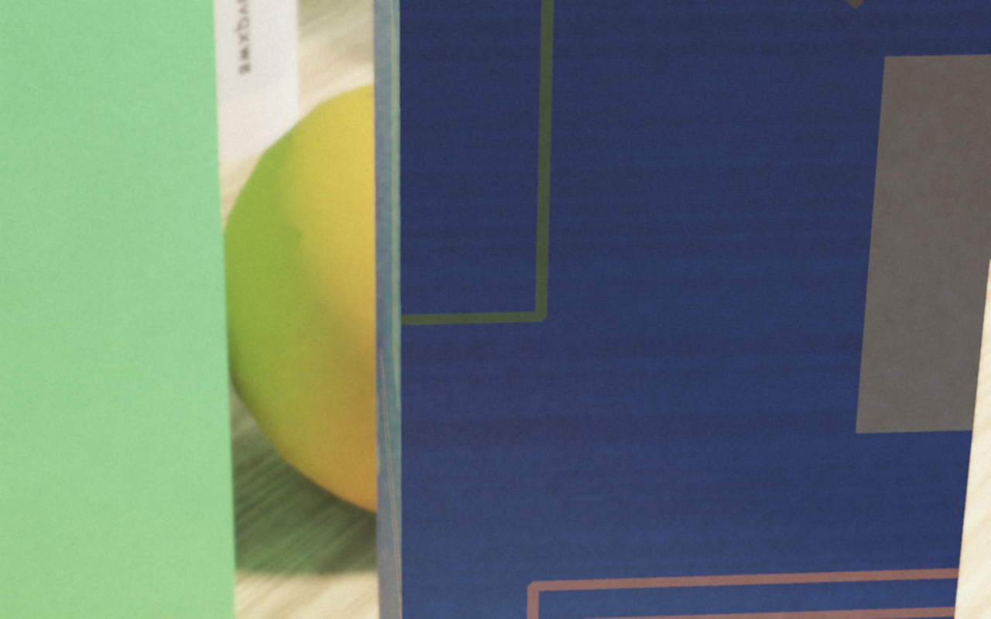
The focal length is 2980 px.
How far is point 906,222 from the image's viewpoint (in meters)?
0.307

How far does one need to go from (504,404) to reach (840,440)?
37mm

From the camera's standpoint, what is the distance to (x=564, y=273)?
30.7 cm

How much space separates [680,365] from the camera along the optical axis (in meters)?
0.313

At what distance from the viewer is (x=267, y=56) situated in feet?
2.225

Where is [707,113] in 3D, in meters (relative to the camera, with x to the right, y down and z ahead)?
(0.021, -0.020, 0.300)

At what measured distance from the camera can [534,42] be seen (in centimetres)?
29.5

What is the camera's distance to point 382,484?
382 mm

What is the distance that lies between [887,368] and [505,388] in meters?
0.041

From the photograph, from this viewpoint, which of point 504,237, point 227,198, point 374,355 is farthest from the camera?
point 227,198

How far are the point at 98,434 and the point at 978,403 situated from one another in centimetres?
19.0

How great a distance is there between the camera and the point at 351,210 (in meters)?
0.503

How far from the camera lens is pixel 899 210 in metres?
0.306

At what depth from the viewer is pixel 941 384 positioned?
1.038ft

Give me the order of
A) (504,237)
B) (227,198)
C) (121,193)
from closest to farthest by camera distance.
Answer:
(504,237), (121,193), (227,198)

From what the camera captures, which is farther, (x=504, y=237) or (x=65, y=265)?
(x=65, y=265)

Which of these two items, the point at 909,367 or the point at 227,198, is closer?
the point at 909,367

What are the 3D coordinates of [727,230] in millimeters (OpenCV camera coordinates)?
(24, -8, 306)

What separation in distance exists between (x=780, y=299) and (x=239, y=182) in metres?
0.372

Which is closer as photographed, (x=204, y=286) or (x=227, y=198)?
(x=204, y=286)

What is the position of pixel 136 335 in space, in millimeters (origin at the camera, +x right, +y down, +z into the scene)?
(-57, 4, 474)

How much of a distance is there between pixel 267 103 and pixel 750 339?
38.3 centimetres
